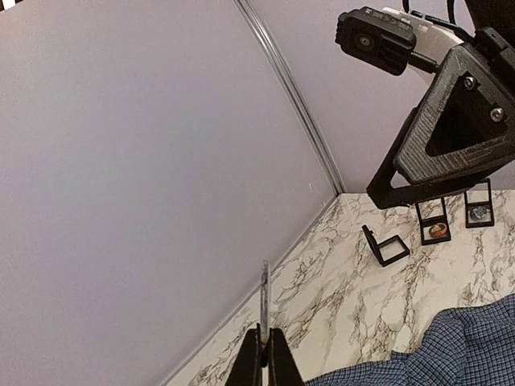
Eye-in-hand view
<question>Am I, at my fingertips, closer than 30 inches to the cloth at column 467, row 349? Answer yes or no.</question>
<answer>Yes.</answer>
